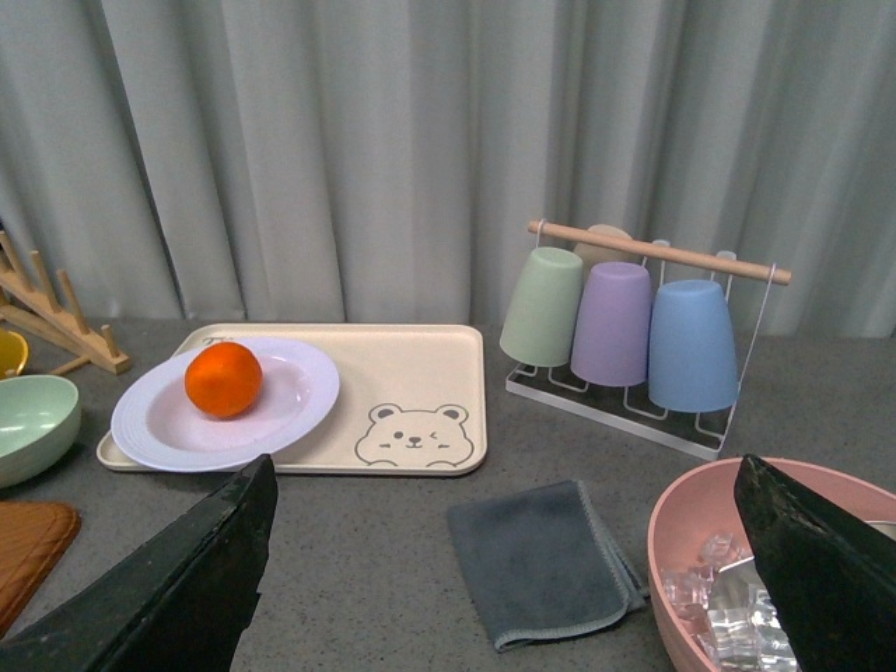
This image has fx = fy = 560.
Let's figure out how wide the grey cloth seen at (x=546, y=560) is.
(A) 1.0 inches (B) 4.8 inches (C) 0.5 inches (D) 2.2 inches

B

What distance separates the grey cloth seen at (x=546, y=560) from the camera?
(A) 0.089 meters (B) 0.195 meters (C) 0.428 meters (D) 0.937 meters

C

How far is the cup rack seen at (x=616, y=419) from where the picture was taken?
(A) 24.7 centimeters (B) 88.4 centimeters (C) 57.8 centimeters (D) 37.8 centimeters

C

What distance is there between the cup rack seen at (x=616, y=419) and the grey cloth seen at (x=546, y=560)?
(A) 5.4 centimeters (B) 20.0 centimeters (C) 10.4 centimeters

B

